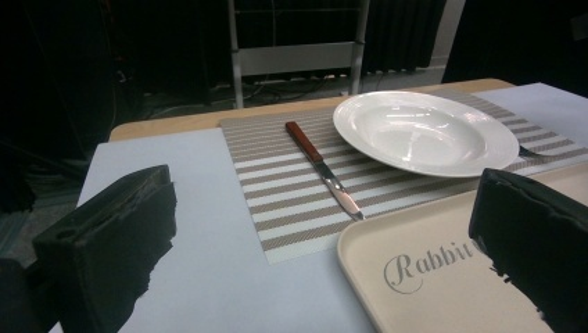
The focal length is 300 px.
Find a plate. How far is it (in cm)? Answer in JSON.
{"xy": [418, 131], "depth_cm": 41.4}
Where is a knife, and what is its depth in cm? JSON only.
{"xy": [341, 196], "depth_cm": 30.7}
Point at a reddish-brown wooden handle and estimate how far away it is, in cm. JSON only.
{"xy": [293, 128], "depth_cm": 40.7}
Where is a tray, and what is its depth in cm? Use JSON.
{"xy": [429, 287], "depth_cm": 22.3}
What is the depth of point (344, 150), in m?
0.379
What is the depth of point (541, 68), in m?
1.054
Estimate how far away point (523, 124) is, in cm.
45.6
